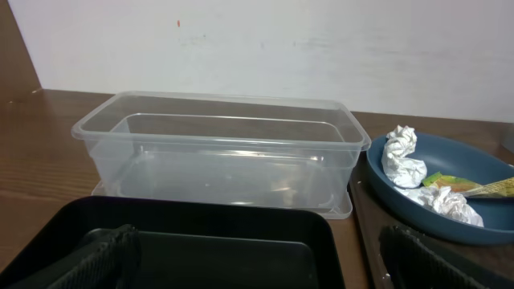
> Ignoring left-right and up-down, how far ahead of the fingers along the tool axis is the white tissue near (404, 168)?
Still 25.1 centimetres.
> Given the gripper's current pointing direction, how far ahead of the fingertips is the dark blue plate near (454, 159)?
About 28.4 centimetres along the axis.
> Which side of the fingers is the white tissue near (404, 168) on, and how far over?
About 21.0 centimetres right.
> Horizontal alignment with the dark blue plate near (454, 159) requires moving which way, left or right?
It's right for the dark blue plate near (454, 159).
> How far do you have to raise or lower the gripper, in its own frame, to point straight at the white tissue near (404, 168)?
The gripper should go 12.3 centimetres down.
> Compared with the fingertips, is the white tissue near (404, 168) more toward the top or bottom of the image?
The white tissue near (404, 168) is closer to the top edge than the fingertips.
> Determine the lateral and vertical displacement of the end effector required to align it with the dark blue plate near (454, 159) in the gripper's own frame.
You'd move 30.6 centimetres right and 12.6 centimetres down.
